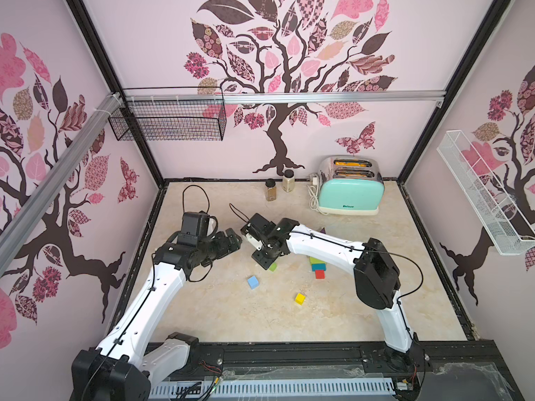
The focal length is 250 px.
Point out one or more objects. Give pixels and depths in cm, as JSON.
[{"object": "small yellow cube block", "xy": [300, 298], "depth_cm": 85.7}, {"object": "white toaster power cord", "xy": [314, 192], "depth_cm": 107.8}, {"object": "brown spice jar", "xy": [271, 194], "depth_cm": 112.7}, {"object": "pale spice jar", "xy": [288, 178], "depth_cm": 113.4}, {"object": "mint green toaster", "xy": [354, 185], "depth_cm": 100.2}]
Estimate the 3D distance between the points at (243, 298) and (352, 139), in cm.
79.9
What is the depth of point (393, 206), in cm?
113.7
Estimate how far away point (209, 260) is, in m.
0.68
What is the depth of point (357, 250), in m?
0.54
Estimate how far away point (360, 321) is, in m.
0.83
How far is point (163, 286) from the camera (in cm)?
48.5
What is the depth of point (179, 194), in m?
1.21
